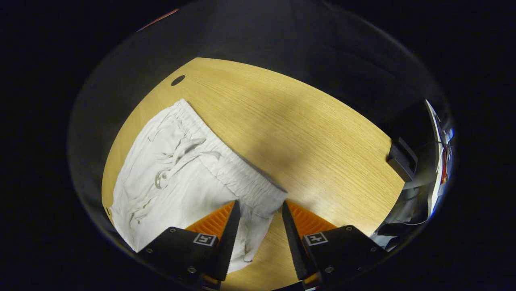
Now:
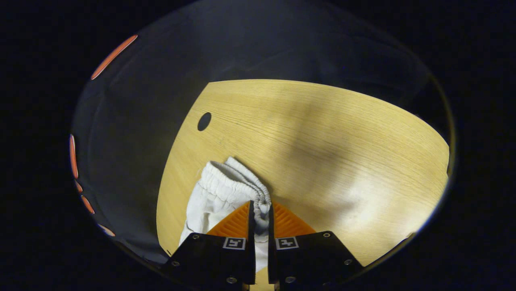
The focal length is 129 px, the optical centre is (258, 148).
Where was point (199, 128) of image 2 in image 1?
[172, 84]
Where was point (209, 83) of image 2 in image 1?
[196, 57]
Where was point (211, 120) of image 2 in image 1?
[182, 80]
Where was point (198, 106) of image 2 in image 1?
[178, 71]
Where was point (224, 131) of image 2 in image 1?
[187, 87]
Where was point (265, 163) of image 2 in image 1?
[200, 106]
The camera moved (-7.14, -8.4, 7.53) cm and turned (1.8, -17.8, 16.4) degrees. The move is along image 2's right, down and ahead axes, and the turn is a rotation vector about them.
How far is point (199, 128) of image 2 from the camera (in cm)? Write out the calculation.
Match in image 1: (172, 84)
Lens distortion: too large to triangulate
Depth by eye ≈ 29.2 cm
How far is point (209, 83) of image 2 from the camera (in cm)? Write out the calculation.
Match in image 1: (196, 57)
Lens distortion: too large to triangulate
Depth by eye ≈ 37.4 cm
